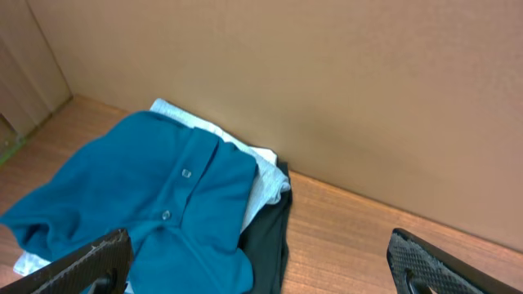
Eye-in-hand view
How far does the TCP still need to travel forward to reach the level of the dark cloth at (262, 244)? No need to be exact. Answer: 20 cm ahead.
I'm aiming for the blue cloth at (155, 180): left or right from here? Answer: Going by the photo, left.
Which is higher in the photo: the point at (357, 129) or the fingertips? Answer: In the photo, the point at (357, 129) appears higher than the fingertips.
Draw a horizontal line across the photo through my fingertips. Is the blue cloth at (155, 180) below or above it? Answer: In the photo, the blue cloth at (155, 180) is above the fingertips.
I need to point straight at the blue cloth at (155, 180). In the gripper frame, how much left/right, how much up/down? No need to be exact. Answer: The gripper should go 13 cm left and 10 cm down.
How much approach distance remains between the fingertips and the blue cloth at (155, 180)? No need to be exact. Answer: 19 cm ahead.
